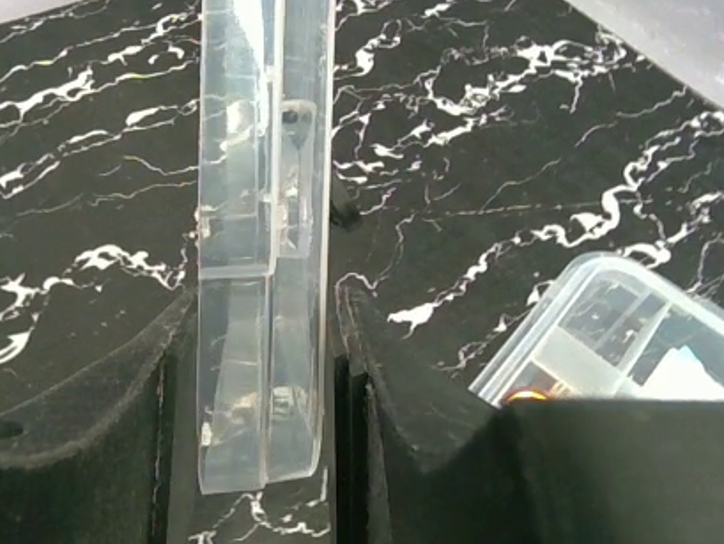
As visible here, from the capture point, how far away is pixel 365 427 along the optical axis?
0.081 meters

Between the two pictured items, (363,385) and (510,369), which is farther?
(510,369)

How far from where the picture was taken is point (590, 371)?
11.23 inches

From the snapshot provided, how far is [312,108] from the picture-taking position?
0.119m

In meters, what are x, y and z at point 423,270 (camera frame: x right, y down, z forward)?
(0.039, -0.002, 0.450)

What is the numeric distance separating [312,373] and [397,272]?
0.325 m

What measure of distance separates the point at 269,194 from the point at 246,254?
0.011m

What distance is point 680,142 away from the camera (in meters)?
0.566

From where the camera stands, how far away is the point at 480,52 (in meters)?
0.593

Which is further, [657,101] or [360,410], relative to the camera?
[657,101]

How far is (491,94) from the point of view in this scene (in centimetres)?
56.1

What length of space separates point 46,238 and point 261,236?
13.60 inches

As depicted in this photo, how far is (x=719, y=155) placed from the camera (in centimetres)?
56.5

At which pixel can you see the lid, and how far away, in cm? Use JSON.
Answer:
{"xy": [266, 55], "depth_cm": 11.5}

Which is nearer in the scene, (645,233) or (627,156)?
(645,233)

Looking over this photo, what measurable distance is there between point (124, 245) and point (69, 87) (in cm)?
15.4

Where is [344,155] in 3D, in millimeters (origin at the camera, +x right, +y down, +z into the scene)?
(-13, -84, 496)

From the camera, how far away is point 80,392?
3.36 inches
